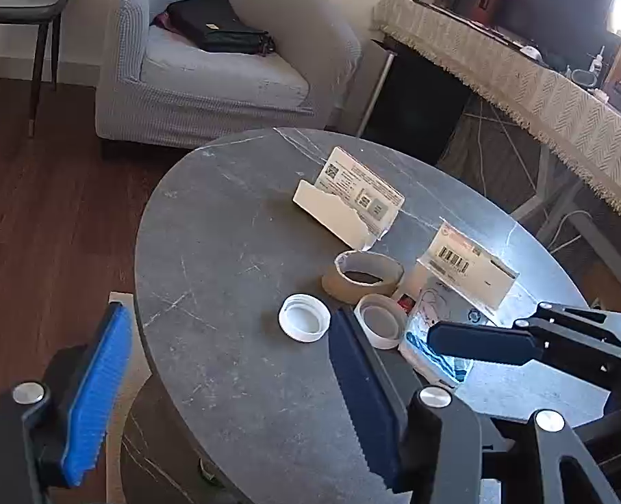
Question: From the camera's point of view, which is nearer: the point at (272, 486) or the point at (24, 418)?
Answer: The point at (24, 418)

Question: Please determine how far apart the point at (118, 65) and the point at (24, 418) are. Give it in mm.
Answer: 1060 mm

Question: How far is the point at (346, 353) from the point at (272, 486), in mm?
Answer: 114 mm

